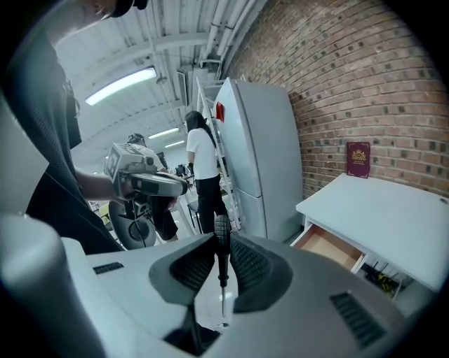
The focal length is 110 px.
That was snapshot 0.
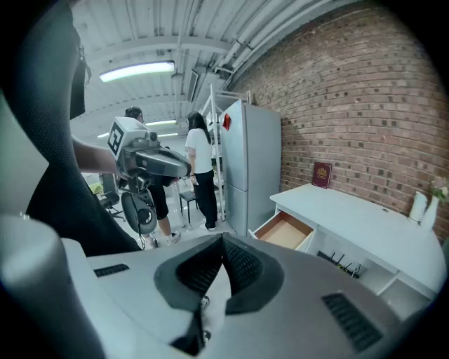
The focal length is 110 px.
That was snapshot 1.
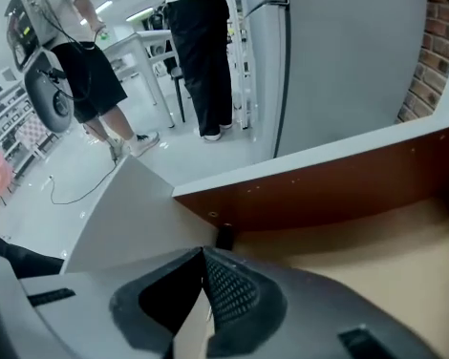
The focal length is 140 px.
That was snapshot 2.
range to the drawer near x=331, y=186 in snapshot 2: 9.0 centimeters
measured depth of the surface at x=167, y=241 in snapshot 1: 111.6 centimeters
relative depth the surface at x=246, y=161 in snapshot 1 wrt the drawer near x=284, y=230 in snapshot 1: 26.9 centimeters
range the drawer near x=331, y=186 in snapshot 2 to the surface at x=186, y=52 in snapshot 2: 88.8 centimeters
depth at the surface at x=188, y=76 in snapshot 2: 70.3 centimeters
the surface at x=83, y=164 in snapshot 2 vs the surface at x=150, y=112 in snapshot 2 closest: The surface at x=83, y=164 in snapshot 2
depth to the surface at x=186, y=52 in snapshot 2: 59.3 centimeters
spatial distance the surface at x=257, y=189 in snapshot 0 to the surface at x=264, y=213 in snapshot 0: 22.3 centimeters
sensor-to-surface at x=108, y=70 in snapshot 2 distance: 55.7 centimeters
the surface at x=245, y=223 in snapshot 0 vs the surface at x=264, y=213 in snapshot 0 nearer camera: The surface at x=264, y=213 in snapshot 0
